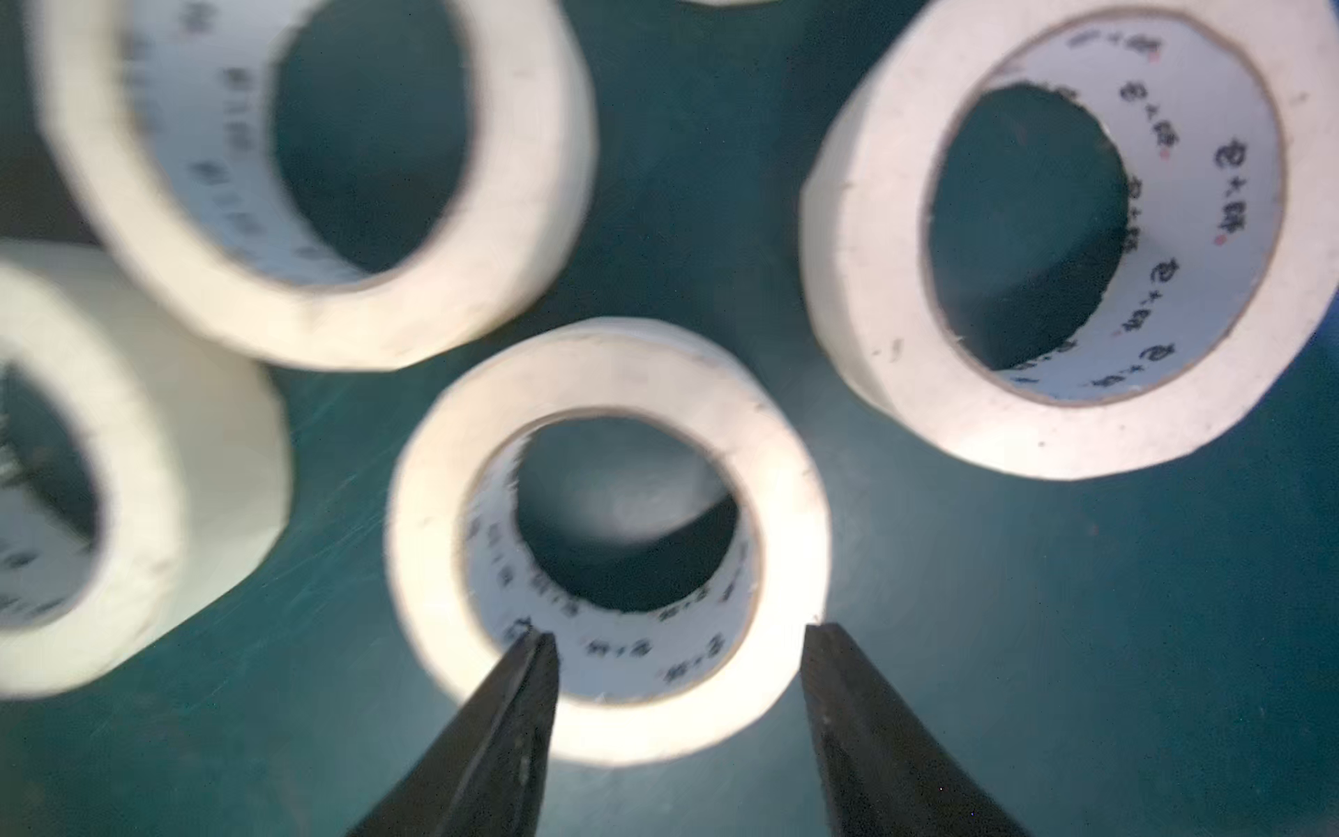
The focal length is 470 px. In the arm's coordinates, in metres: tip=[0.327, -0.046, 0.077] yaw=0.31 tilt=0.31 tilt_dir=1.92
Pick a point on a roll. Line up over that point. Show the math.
Roll: pixel (671, 675)
Going straight down, the gripper lands at: (671, 532)
Error right in the picture ≈ 0.000 m
Error up in the picture ≈ -0.026 m
Picture right, in the arm's axes = (cos(yaw), sin(yaw)) = (cos(0.31), sin(0.31)) = (0.952, 0.305)
Picture up, in the arm's axes = (-sin(yaw), cos(yaw)) = (-0.305, 0.952)
Move = error right × picture right + error up × picture up = 0.000 × (0.952, 0.305) + (-0.026) × (-0.305, 0.952) = (0.008, -0.025) m
New position = tip + move = (0.327, -0.046) + (0.008, -0.025) = (0.335, -0.071) m
Distance to move = √(0.008² + (-0.025)²) = 0.026 m
Lined up to begin with (within 0.02 m)? 0.026 ≥ 0.02, so no
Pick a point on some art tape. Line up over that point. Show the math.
Art tape: pixel (169, 411)
Going straight down, the gripper lands at: (671, 532)
Error right in the picture ≈ -0.131 m
Error up in the picture ≈ 0.045 m
Picture right, in the arm's axes = (cos(yaw), sin(yaw)) = (cos(0.31), sin(0.31)) = (0.952, 0.305)
Picture up, in the arm's axes = (-sin(yaw), cos(yaw)) = (-0.305, 0.952)
Move = error right × picture right + error up × picture up = -0.131 × (0.952, 0.305) + 0.045 × (-0.305, 0.952) = (-0.138, 0.003) m
New position = tip + move = (0.327, -0.046) + (-0.138, 0.003) = (0.189, -0.043) m
Distance to move = √((-0.138)² + 0.003²) = 0.138 m
Lined up to begin with (within 0.02 m)? 0.138 ≥ 0.02, so no
